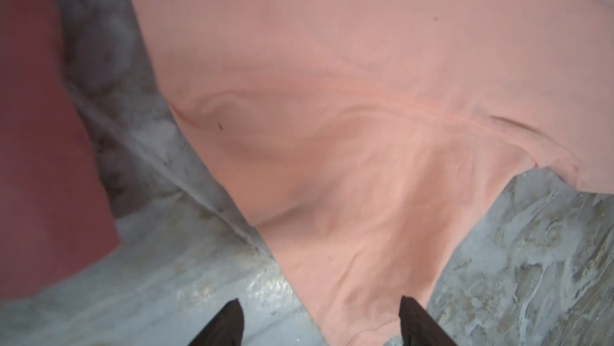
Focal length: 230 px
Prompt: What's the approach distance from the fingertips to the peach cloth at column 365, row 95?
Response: Approximately 0.083 metres.

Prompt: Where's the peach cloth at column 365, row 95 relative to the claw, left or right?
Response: I'm going with right.

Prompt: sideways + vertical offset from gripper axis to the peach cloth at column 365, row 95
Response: The gripper should go 0.028 metres to the right and 0.069 metres up.

